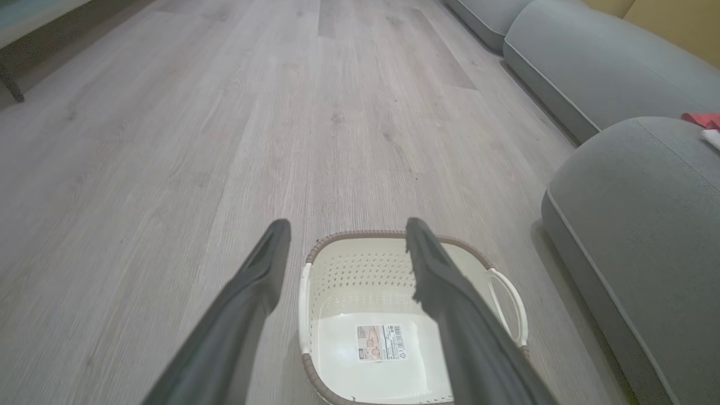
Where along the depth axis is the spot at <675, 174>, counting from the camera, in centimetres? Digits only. 45.5
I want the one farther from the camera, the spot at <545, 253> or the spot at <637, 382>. spot at <545, 253>
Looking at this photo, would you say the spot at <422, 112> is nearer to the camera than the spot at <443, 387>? No.
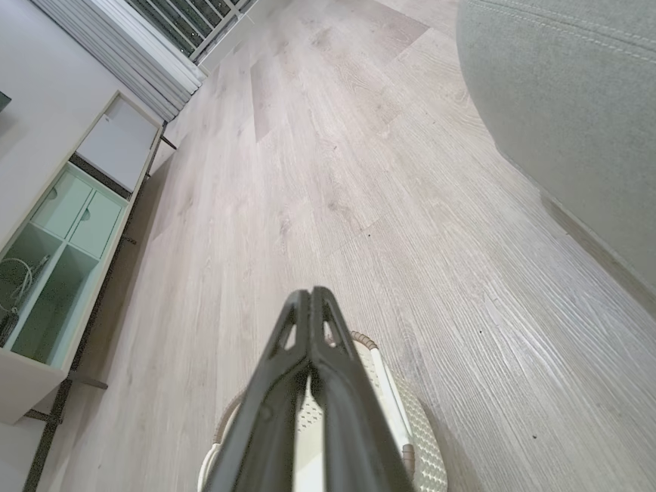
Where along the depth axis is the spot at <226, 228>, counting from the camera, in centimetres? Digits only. 137.1
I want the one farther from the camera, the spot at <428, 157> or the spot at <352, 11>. spot at <352, 11>
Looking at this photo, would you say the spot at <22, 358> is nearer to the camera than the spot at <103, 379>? Yes.
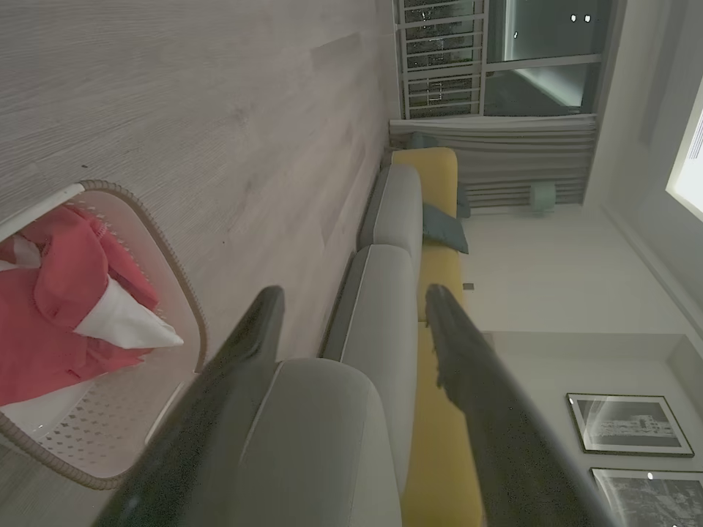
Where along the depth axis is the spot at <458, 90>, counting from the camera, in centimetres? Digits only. 408.5
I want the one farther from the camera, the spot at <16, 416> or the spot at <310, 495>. spot at <310, 495>
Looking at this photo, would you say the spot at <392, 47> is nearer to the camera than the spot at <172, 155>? No.
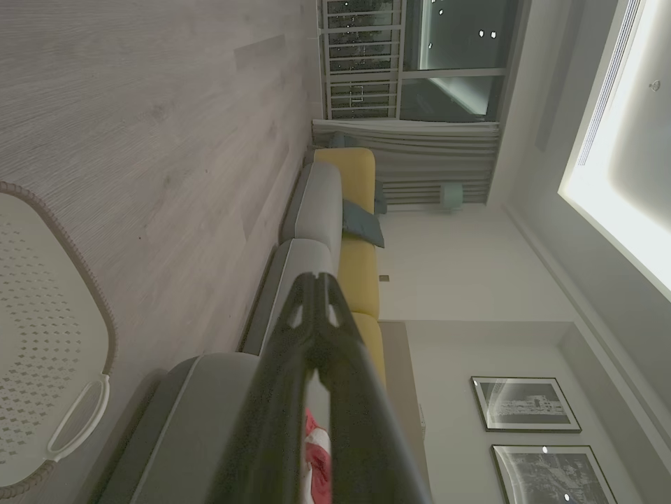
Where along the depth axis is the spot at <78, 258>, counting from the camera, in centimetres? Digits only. 42.0
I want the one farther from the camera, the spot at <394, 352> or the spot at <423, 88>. spot at <423, 88>
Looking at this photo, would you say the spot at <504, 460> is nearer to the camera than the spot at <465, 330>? Yes.
